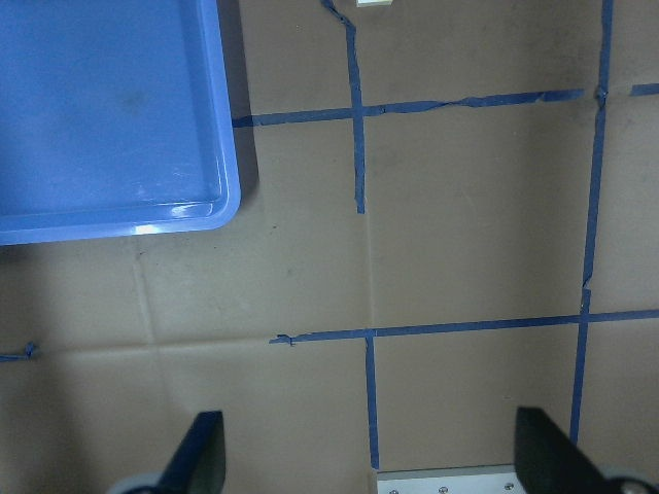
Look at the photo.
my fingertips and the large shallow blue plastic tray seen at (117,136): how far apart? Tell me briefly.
roughly 42.1 centimetres
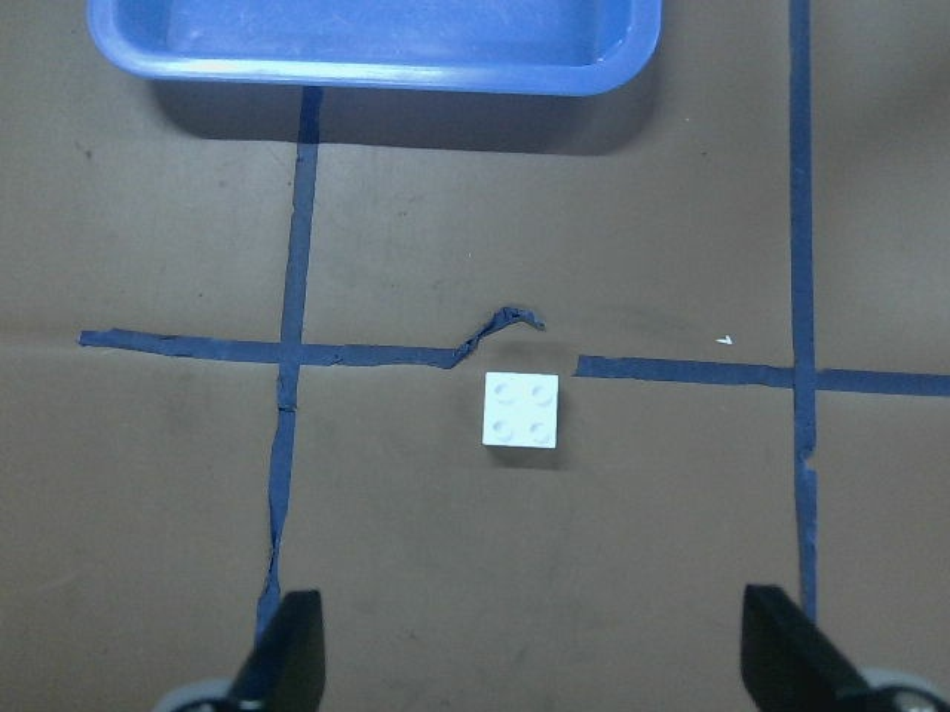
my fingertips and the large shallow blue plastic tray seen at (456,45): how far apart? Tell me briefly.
roughly 27.8 centimetres
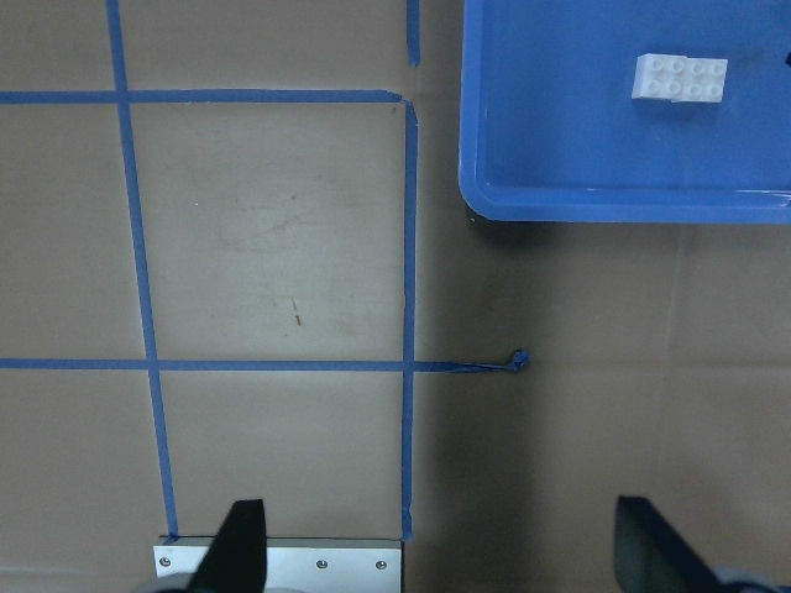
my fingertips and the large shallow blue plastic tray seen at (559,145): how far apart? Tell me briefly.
roughly 39.0 centimetres
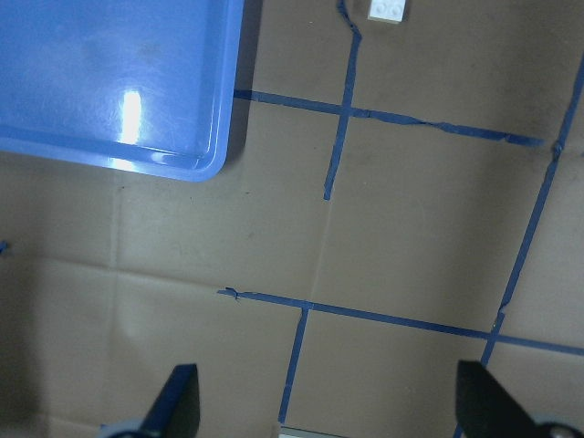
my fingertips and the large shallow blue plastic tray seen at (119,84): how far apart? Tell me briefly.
roughly 41.8 centimetres
